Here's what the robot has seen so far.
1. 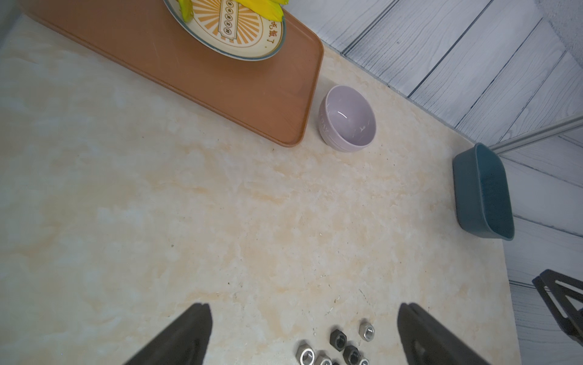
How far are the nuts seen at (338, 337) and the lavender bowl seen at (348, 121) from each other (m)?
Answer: about 0.357m
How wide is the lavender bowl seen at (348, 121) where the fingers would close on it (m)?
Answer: about 0.116m
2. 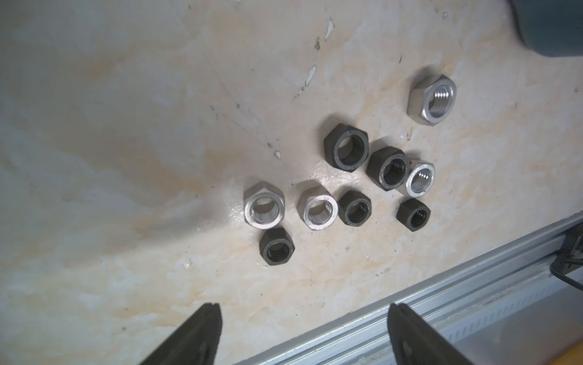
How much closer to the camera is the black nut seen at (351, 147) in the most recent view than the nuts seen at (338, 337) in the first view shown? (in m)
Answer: 0.200m
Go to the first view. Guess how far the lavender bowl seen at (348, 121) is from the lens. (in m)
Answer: about 0.403m
